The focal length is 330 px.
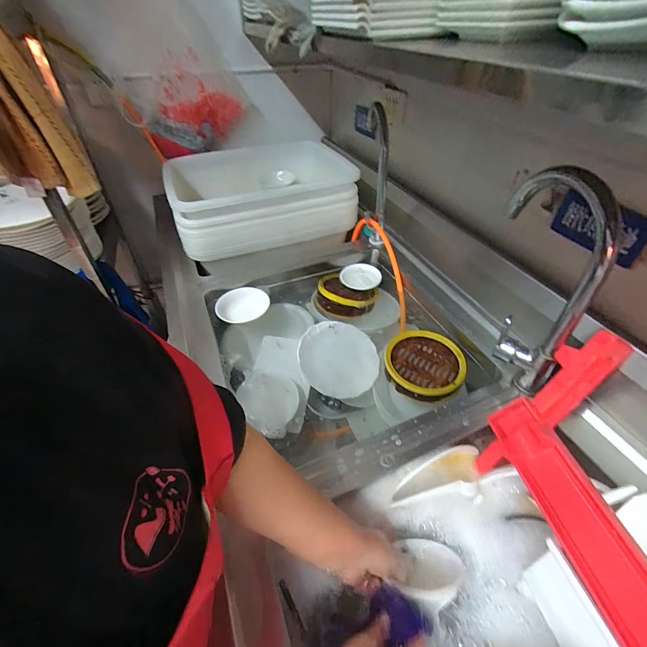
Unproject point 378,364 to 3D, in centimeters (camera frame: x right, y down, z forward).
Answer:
(12.4, 9.3, 73.6)

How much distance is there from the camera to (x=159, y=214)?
1255 mm

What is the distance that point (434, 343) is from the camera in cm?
74.0

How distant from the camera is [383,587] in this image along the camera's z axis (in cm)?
41.1

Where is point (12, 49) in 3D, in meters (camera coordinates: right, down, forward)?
(-0.544, -0.479, 0.571)

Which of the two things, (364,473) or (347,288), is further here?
(347,288)

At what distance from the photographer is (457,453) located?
1.910 feet

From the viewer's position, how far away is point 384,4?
43.5 centimetres

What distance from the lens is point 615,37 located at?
1.049 ft

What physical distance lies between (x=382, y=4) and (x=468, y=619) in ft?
2.68

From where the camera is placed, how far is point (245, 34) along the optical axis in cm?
102.3

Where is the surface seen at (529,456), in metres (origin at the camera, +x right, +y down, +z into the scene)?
(0.294, 0.190, 0.465)

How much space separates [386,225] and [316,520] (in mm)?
840

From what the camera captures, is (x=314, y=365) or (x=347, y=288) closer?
(x=314, y=365)

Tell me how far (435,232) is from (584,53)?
629mm

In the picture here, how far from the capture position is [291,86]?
4.039ft

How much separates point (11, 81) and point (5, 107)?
0.05 m

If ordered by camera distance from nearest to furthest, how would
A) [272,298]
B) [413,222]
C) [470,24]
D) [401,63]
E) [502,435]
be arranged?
[470,24] → [502,435] → [401,63] → [272,298] → [413,222]

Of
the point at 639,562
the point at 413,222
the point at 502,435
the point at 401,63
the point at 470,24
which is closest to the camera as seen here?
the point at 639,562

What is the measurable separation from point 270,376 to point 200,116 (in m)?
0.96

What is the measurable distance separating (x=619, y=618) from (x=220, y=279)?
0.89 metres

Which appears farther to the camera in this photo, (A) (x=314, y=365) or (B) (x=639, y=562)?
(A) (x=314, y=365)

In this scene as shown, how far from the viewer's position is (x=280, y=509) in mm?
369
